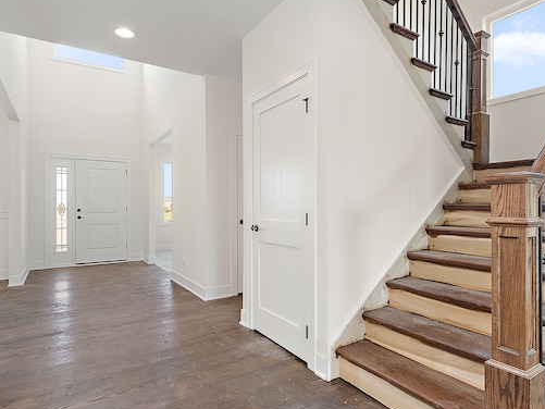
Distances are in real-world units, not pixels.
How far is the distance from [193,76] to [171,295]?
2797 millimetres

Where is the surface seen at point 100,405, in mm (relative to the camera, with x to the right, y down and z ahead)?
(-968, 1131, 1977)

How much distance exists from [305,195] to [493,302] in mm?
1318

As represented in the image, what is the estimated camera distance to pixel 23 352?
2679 mm

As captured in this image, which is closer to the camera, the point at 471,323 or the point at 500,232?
the point at 500,232

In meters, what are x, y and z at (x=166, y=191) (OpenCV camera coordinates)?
(-2.54, -0.30, 8.38)

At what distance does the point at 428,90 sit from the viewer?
2.77m

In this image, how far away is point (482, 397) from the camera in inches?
64.3

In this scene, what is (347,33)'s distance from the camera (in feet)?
7.50

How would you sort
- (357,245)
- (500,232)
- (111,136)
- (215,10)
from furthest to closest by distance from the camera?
1. (111,136)
2. (215,10)
3. (357,245)
4. (500,232)

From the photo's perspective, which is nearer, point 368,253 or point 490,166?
point 368,253

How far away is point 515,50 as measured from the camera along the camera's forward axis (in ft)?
12.4

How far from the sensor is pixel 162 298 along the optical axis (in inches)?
163

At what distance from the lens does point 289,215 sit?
260 centimetres

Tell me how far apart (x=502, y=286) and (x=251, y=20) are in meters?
2.64

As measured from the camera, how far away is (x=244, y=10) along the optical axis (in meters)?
2.74

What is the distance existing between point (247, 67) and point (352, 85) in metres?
1.20

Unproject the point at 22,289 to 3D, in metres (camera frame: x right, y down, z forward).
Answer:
(-3.31, 1.13, 4.64)

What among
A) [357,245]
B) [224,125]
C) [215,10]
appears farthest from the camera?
[224,125]

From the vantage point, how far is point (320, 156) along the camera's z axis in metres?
2.25

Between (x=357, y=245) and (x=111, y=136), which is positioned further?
(x=111, y=136)

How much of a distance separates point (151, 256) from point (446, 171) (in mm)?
5454

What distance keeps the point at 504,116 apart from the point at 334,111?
2744mm
